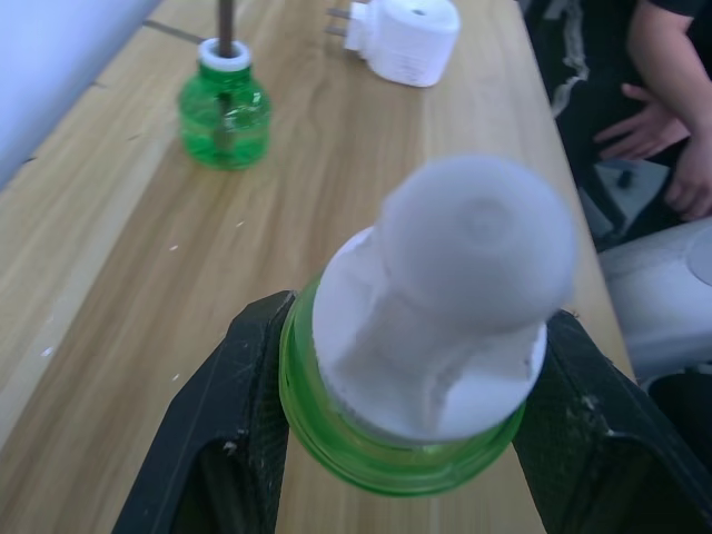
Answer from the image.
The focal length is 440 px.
Does the bottle near (224,105) measure less than 2.4 in from side to side?
Options: Yes | No
Yes

